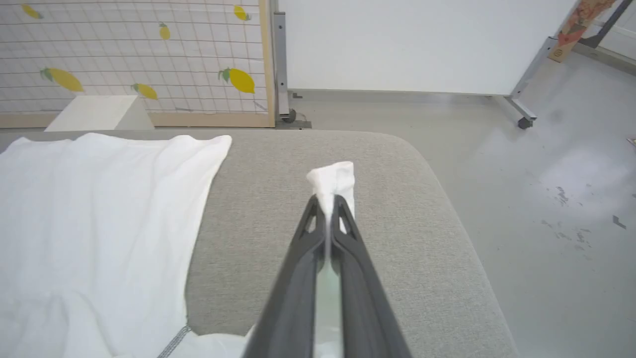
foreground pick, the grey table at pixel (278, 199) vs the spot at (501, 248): the grey table at pixel (278, 199)
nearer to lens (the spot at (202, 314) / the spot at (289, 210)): the spot at (202, 314)
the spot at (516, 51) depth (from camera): 1033 mm
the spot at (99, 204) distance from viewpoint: 310 mm
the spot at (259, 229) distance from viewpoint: 307 mm
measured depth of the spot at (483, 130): 1147 mm
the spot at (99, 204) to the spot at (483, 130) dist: 1386 mm
